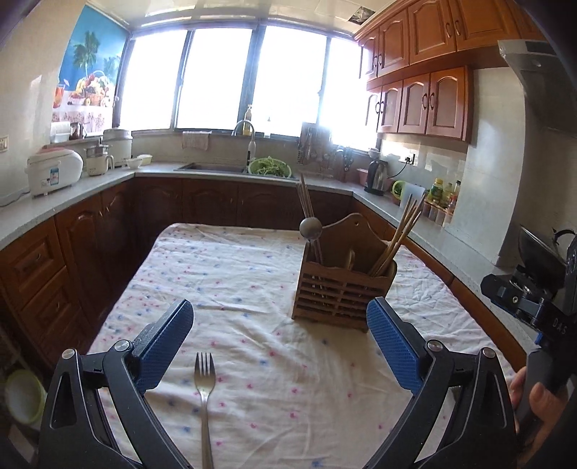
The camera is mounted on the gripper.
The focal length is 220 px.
Input: Camera distance of pixel (150, 317)?
(A) 55.7 cm (B) 16.6 cm (C) 30.4 cm
Output: (C) 30.4 cm
Input: Camera distance of pixel (272, 181)?
(A) 182.8 cm (B) 128.0 cm
Output: (B) 128.0 cm
Input: Camera distance of pixel (378, 359)?
(A) 17.3 cm (B) 10.4 cm (C) 48.3 cm (D) 28.9 cm
Output: (D) 28.9 cm
Input: Camera distance of pixel (341, 240)?
(A) 35.9 cm (B) 78.1 cm
Output: (A) 35.9 cm
